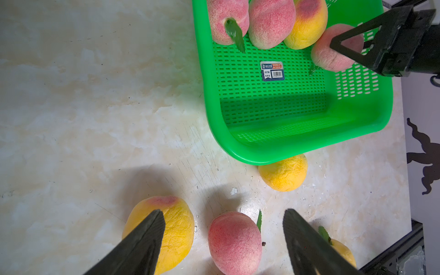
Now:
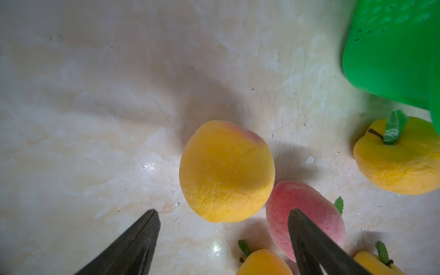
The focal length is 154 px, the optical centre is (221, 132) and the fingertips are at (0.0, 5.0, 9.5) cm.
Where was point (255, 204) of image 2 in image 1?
[177, 248]
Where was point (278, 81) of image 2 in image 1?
[186, 152]
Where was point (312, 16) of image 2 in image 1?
[193, 108]
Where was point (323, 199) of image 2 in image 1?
[239, 220]
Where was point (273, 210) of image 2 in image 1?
[210, 245]
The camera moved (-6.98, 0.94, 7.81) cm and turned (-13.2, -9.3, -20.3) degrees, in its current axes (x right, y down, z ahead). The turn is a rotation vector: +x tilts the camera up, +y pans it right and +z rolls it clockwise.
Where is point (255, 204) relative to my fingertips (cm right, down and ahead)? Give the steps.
In image 1: (177, 248)
Lens distortion: small
Without the rotation = (177, 248) rotated by (13.2, 9.3, 20.3) degrees = (180, 183)
Disparity in x = 180 − 255 = -75 px
Pixels from centre = 180 − 221 = -41 px
Depth = (focal length × move right − pixels from centre × move ahead) ÷ disparity = (154 × (-6.98) − (-41) × 7.81) ÷ (-75) = (-1074.92 − (-320.21)) ÷ (-75) = -754.71 ÷ (-75) = 10.1 cm
Right of the camera ≈ 2.3 cm
Down from the camera ≈ 4.3 cm
Offset = (right, down, depth) − fingertips = (2.3, 4.3, 10.1) − (0.0, 5.0, 9.5) = (2.3, -0.7, 0.6) cm
Would closing now pinch that exact spot? maybe
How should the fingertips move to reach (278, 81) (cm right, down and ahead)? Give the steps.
In image 1: (186, 152)
Lens distortion: small
Without the rotation = (186, 152) rotated by (13.2, 9.3, 20.3) degrees = (213, 108)
Disparity in x = 213 − 278 = -65 px
Pixels from centre = 213 − 221 = -8 px
Depth = (focal length × move right − pixels from centre × move ahead) ÷ disparity = (154 × (-6.98) − (-8) × 7.81) ÷ (-65) = (-1074.92 − (-62.48)) ÷ (-65) = -1012.44 ÷ (-65) = 15.6 cm
Right of the camera ≈ 5.7 cm
Down from the camera ≈ -4.8 cm
Offset = (right, down, depth) − fingertips = (5.7, -4.8, 15.6) − (0.0, 5.0, 9.5) = (5.7, -9.8, 6.1) cm
Would closing now pinch that exact spot? no
